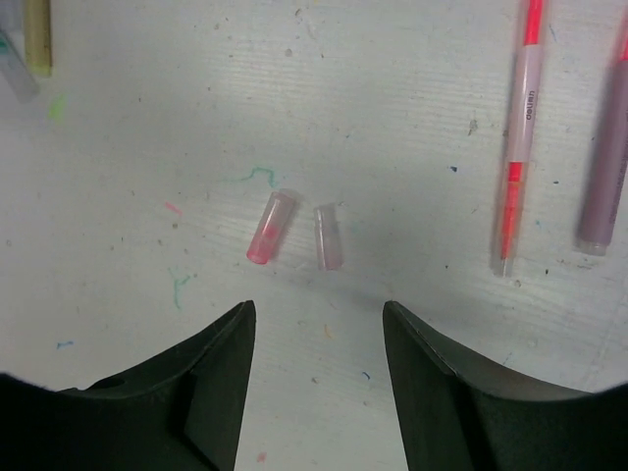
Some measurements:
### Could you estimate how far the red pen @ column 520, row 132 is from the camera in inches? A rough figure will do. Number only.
7

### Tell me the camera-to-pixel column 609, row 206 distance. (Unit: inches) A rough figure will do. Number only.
6

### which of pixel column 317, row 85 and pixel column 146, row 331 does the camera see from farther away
pixel column 146, row 331

